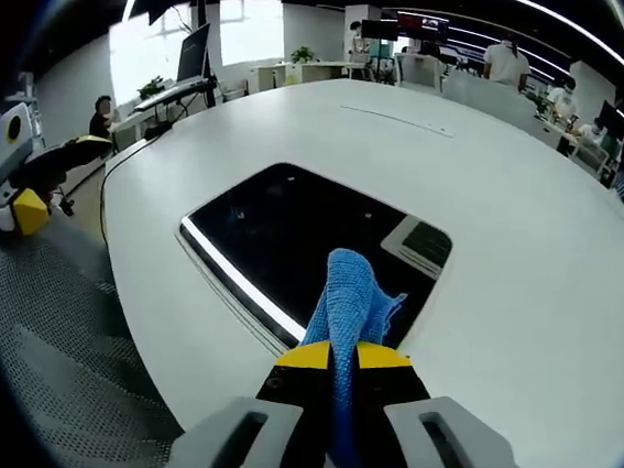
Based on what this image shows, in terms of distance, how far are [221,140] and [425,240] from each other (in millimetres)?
391

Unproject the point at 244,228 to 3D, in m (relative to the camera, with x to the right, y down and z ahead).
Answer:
(-0.059, -0.005, 0.200)

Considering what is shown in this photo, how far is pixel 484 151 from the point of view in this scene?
1.137 ft

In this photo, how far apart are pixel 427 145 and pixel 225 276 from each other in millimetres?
365

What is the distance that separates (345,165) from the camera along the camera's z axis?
0.927ft

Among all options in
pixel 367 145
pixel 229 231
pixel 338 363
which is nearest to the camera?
pixel 338 363

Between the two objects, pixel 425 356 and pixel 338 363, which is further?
pixel 425 356

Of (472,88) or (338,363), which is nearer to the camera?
(338,363)

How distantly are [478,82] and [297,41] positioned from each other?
211.23 inches

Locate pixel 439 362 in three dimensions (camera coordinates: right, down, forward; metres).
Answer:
(0.076, 0.078, 0.109)

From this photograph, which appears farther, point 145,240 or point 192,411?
point 145,240

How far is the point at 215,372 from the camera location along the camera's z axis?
4.55 inches

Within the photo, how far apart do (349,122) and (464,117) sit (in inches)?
17.60

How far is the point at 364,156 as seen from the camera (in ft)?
0.99

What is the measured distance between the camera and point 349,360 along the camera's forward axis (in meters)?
0.09

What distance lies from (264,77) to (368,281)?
4888 millimetres

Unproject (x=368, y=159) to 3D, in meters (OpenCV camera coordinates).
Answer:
(0.075, -0.102, 0.296)

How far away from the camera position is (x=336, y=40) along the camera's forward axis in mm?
4609

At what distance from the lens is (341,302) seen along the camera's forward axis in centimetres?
11.1

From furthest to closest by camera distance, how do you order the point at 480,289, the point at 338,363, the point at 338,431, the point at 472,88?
the point at 472,88 → the point at 480,289 → the point at 338,363 → the point at 338,431

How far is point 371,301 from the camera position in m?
0.12

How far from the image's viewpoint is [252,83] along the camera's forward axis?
388.9 cm

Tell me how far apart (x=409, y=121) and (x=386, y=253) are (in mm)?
416
